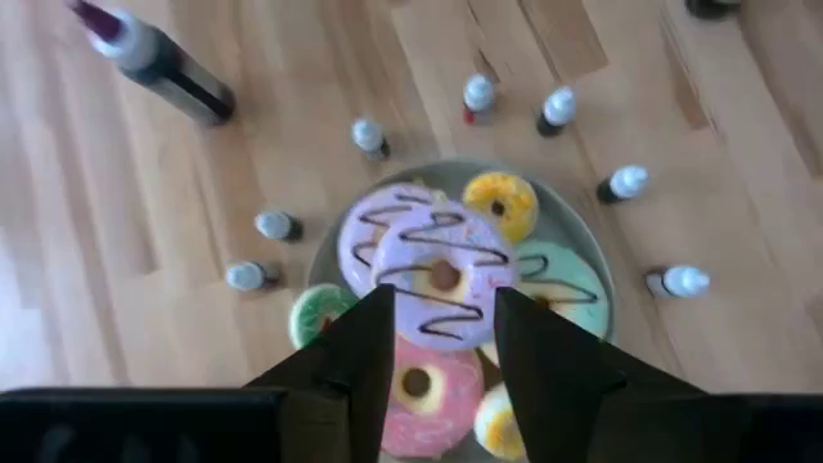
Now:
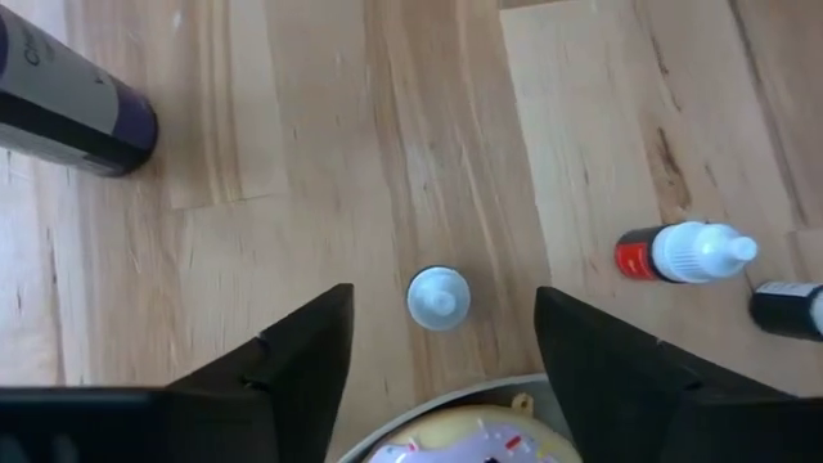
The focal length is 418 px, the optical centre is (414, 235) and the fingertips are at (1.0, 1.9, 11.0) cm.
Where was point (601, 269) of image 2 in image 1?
[458, 125]
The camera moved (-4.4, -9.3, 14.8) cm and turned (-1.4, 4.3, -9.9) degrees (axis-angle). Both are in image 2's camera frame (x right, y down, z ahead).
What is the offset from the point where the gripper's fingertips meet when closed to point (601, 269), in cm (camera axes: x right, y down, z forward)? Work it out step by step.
Same point in image 1: (458, 125)
Lens distortion: small
With the camera's turn undone = (458, 125) rotated by (1.4, -4.3, 9.9) degrees = (446, 121)
Disparity in x = 446 − 601 = -155 px
Pixels from centre = 446 − 414 = 32 px
Depth = (focal length × move right − pixels from centre × move ahead) / disparity = (418 × (-4.4) − 32 × 14.8) / (-155) = (-1839.2 − 473.6) / (-155) = -2312.8 / (-155) = 14.9 cm
Right of the camera = (x − centre x) × depth / focal length = (601 − 414) × 14.9 / 418 = 6.7 cm
Down from the camera = (y − centre y) × depth / focal length = (269 − 235) × 14.9 / 418 = 1.2 cm
Offset = (right, down, depth) − fingertips = (6.7, 1.2, 14.9) − (1.0, 1.9, 11.0) = (5.7, -0.7, 3.9) cm
Between the fingers? no
